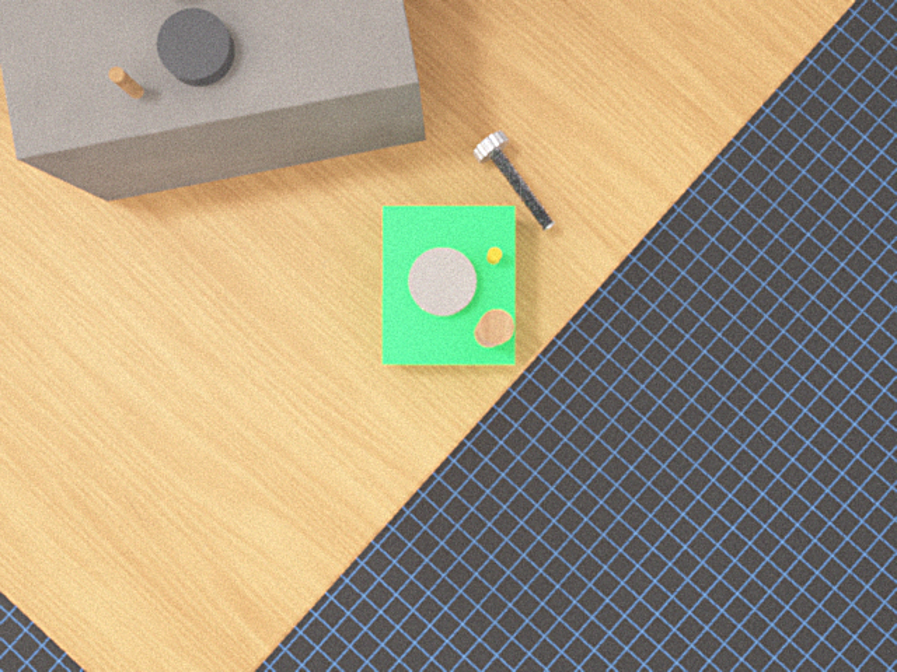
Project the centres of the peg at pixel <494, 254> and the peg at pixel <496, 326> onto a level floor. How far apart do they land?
around 3.7 cm
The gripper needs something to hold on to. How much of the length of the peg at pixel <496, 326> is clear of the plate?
around 6.1 cm
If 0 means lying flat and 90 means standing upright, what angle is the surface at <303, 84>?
around 0°
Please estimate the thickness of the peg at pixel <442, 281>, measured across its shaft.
around 3.2 cm
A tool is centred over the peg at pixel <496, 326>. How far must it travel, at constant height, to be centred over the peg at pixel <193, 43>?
around 17.0 cm
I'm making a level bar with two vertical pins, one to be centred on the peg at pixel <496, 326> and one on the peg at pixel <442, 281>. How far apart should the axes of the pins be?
around 3.3 cm
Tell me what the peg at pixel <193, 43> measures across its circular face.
around 3.0 cm
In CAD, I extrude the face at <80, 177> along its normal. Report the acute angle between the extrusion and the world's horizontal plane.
around 0°
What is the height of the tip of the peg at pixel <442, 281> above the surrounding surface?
around 0.7 cm
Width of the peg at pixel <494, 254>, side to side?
around 0.6 cm
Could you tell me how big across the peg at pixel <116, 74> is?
around 0.6 cm
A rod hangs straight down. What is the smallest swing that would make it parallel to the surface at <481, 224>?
around 90°
